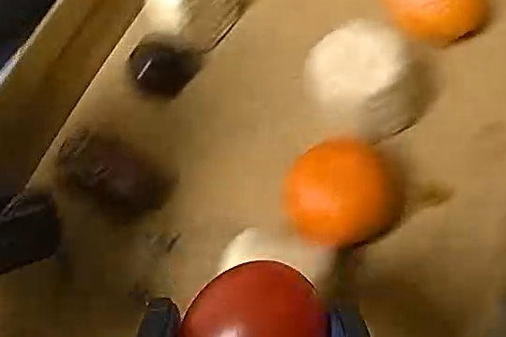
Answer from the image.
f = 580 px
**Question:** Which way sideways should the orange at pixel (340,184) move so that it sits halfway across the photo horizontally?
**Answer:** left

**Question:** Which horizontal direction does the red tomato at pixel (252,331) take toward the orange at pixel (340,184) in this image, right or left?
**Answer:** right

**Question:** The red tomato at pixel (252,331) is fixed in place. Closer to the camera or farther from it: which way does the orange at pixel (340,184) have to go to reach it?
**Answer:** closer

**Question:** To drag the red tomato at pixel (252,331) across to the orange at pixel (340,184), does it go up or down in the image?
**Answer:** up

